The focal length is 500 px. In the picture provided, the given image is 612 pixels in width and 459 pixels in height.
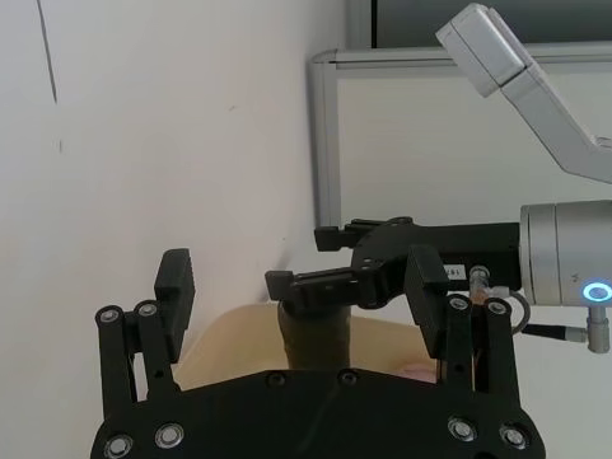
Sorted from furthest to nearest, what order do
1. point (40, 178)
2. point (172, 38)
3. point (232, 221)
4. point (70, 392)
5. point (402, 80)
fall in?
point (402, 80) → point (232, 221) → point (172, 38) → point (70, 392) → point (40, 178)

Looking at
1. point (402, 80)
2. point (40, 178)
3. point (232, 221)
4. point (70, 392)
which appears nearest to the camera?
point (40, 178)

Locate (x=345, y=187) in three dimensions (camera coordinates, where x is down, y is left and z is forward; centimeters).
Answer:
(-7.0, -6.5, 83.5)

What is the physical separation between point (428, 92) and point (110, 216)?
1.792 feet

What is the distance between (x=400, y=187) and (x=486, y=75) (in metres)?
0.559

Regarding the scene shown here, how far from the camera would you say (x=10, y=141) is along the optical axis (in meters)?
0.242

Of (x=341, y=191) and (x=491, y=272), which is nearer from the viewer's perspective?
(x=491, y=272)

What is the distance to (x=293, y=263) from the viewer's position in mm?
808

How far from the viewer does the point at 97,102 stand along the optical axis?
298 millimetres

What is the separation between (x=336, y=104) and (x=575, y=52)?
32.7 centimetres

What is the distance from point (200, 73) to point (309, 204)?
0.458 m

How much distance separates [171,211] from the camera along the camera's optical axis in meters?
0.406

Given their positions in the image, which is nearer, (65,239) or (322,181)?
(65,239)

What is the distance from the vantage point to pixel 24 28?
23.8 centimetres

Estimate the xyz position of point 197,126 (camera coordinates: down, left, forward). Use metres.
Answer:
(-0.089, 0.094, 0.428)

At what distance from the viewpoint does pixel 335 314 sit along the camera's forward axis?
0.305 metres

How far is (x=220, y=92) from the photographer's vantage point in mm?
462

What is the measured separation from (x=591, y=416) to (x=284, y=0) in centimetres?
64.6

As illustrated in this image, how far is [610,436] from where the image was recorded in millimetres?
633

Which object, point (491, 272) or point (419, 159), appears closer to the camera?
point (491, 272)

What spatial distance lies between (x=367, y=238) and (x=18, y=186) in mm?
203

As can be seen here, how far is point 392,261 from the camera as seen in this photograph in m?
0.290

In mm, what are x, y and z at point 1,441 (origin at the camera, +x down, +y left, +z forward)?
(115, 165, 264)
